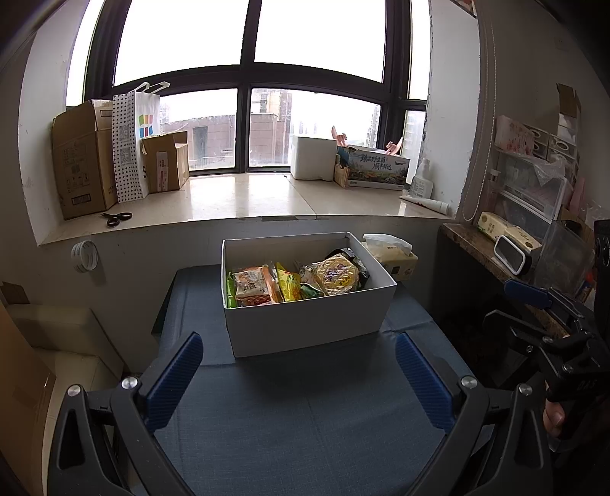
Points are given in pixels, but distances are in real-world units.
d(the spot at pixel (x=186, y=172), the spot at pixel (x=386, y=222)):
0.801 m
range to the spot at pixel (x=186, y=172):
0.848 m
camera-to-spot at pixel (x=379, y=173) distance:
0.885 m
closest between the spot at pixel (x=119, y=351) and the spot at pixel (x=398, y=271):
The spot at pixel (x=398, y=271)
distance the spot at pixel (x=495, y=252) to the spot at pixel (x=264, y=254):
0.682 m
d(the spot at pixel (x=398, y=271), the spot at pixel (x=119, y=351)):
1.032 m
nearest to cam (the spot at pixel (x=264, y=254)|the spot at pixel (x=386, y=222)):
The spot at pixel (x=264, y=254)
